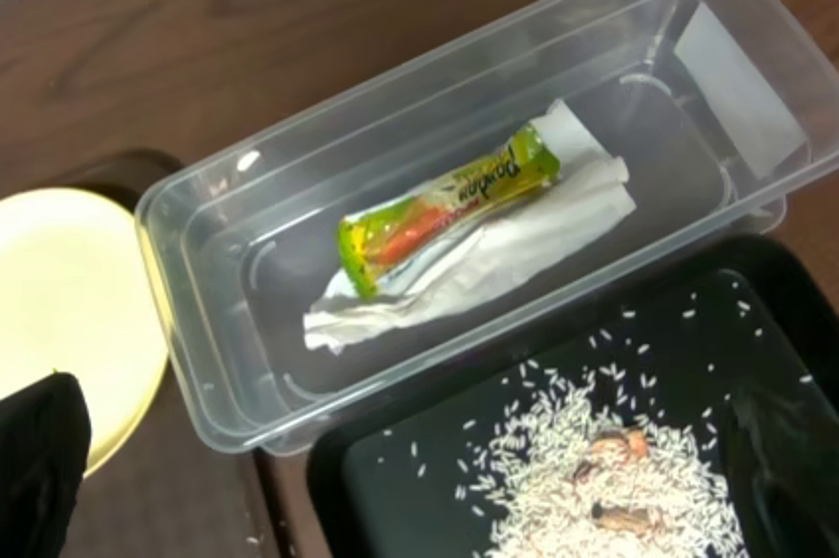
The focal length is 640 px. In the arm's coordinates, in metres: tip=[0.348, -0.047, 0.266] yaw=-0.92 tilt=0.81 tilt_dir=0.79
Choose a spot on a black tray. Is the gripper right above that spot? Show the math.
Black tray: at (778, 343)
Going straight down, the gripper lands at: (472, 445)
Gap right in the image ≈ 0.165 m
Gap up in the image ≈ 0.052 m
Image right, in the arm's axes = (cos(yaw), sin(yaw)) = (cos(-0.92), sin(-0.92)) = (0.606, -0.796)
Image up, in the arm's axes = (-sin(yaw), cos(yaw)) = (0.796, 0.606)
Move = gap right × image right + gap up × image up = 0.165 × (0.606, -0.796) + 0.052 × (0.796, 0.606) = (0.141, -0.100) m
Goal = tip + move = (0.348, -0.047) + (0.141, -0.100) = (0.489, -0.147) m
Distance to move = √(0.141² + (-0.100)²) = 0.173 m
Lined up (within 0.02 m)? 0.173 ≥ 0.02, so no
